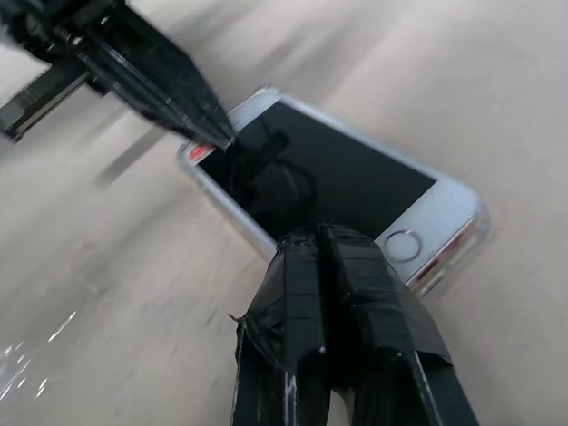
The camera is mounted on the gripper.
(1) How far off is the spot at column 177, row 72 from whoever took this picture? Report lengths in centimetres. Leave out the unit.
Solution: 13.3
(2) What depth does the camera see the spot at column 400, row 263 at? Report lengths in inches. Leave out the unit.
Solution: 3.9
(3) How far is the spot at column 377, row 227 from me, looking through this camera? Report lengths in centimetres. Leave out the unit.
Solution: 10.7
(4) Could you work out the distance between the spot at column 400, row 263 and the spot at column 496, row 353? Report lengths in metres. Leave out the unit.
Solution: 0.031
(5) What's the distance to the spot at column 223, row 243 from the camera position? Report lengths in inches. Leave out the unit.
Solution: 5.0
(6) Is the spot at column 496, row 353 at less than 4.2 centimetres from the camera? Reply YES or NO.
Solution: NO.
